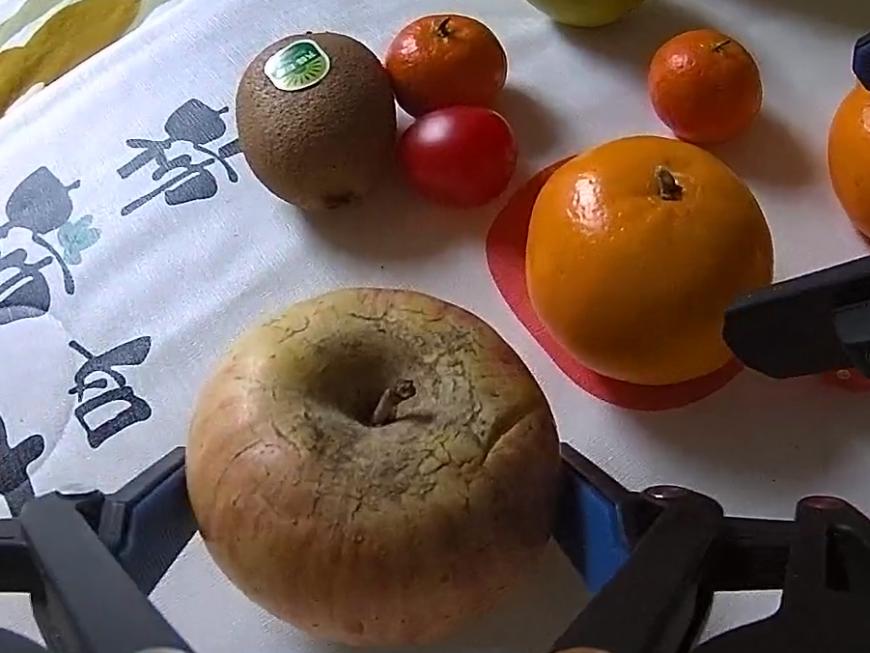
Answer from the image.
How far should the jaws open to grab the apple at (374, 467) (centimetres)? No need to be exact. 6 centimetres
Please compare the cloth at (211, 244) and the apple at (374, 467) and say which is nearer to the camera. the apple
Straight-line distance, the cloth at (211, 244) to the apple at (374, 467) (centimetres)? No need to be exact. 13 centimetres
